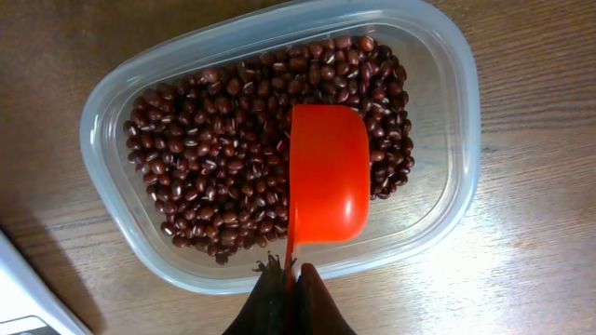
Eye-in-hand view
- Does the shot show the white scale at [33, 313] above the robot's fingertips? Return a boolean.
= False
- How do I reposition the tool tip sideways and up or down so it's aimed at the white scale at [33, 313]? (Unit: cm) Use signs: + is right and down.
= (-20.1, 12.6)
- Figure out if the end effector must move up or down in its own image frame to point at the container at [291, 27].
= up
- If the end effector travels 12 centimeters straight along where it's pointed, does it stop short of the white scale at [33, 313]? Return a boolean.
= False
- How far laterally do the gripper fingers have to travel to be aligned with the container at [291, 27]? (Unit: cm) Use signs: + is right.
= -0.2
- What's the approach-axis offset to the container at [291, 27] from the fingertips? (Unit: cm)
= 4.7
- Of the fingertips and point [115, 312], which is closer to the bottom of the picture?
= Point [115, 312]
